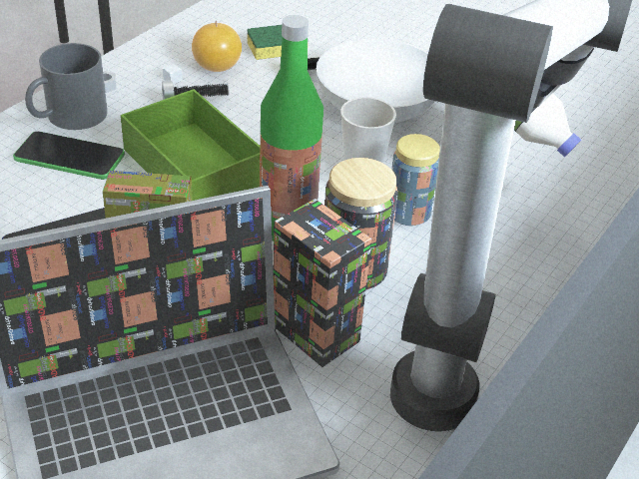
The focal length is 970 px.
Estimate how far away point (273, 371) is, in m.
1.084
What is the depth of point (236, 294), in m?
1.087
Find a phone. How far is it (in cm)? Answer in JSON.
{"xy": [69, 155], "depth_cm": 137.0}
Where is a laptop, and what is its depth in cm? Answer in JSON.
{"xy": [153, 349], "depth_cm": 108.3}
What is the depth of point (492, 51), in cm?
69.0
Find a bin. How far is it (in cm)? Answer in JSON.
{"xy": [192, 145], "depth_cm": 141.0}
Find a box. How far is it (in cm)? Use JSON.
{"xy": [319, 280], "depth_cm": 103.1}
